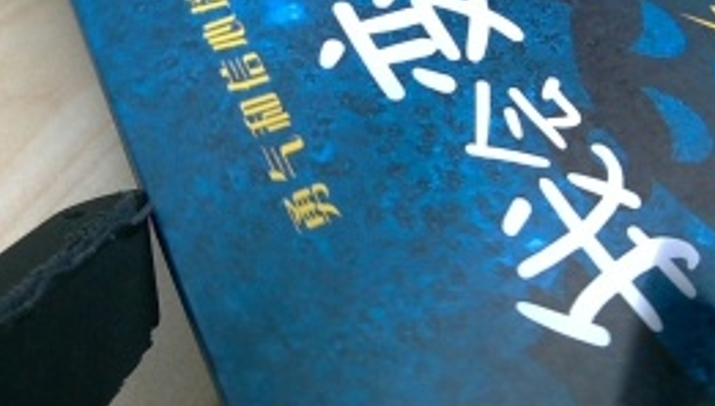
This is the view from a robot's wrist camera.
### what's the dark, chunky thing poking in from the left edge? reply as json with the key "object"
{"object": "gripper finger"}

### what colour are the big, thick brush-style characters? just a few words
white

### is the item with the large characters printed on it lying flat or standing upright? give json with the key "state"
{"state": "lying flat"}

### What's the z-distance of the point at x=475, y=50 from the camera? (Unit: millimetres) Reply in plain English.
That's 111 mm.

